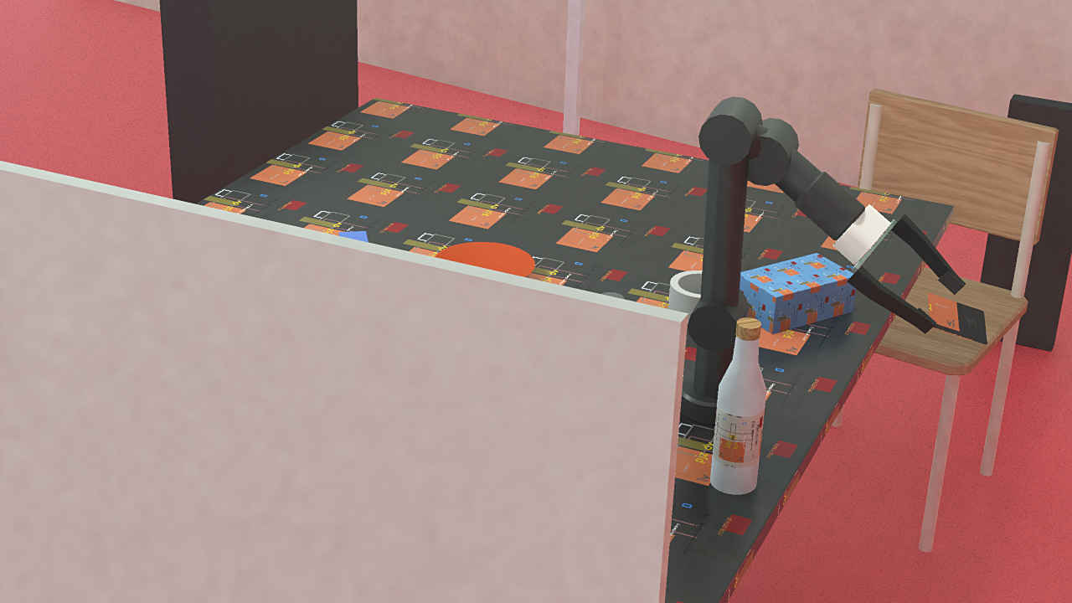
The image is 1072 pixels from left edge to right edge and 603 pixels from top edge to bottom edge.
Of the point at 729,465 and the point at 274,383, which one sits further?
the point at 729,465

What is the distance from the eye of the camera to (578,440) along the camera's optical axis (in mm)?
1615

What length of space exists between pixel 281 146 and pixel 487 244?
4.770 feet

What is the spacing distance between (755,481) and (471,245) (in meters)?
0.789

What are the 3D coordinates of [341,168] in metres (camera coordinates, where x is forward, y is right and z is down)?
(3.111, -0.360, -0.246)

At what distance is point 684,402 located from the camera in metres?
2.314

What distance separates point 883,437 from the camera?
404.5 cm

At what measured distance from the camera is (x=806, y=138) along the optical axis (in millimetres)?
5530

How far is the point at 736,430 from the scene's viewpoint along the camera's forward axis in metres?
2.111

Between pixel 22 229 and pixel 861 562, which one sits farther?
pixel 861 562

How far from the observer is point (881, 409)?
416.6 cm

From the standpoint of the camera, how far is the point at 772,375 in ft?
8.015

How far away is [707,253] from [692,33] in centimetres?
351.5

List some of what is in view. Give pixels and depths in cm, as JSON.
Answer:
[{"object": "card", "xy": [957, 318], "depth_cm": 217.1}, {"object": "bottle", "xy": [739, 415], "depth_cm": 210.1}]

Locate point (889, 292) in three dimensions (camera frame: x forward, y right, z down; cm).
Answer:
(212.9, 44.7, -1.1)

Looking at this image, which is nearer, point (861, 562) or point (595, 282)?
point (595, 282)

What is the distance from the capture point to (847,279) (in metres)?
2.602

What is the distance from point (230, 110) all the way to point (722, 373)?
6.244 feet
